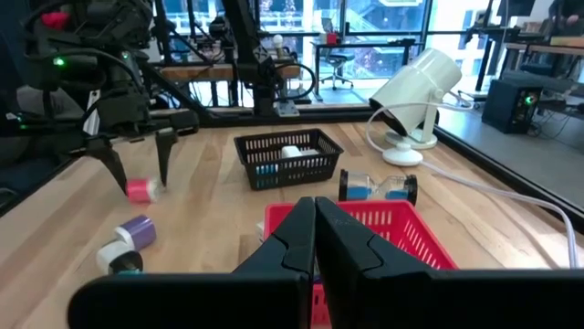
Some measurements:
### If you measured straight from the spot at pixel (250, 57) to the spot at pixel (411, 165) with a ruler, what would you get in centimeters? Round it.
~40 centimeters

### Which lies at a shorter distance from the camera: the spot at pixel (255, 59) or the spot at pixel (62, 202)?
the spot at pixel (62, 202)

### What is the Euclidean distance between the spot at pixel (37, 71) and the spot at pixel (538, 56) in centimeters? Round it.
~422 centimeters

### From this vantage point, how far off is the spot at pixel (411, 165) in centimeters? Round it.
~52 centimeters

### I need to know: is the spot at pixel (250, 57) nearer the camera than the spot at pixel (538, 56) is?
yes

### Give me the depth of the spot at pixel (340, 15). Use centimeters. Round it.
~377 centimeters

### Straight-line distance, the spot at pixel (62, 202) to the spot at pixel (340, 15) in centimeters? Round it.
~398 centimeters

### Depth estimate for the spot at pixel (37, 71), please. Use centimeters. Round it.
~34 centimeters

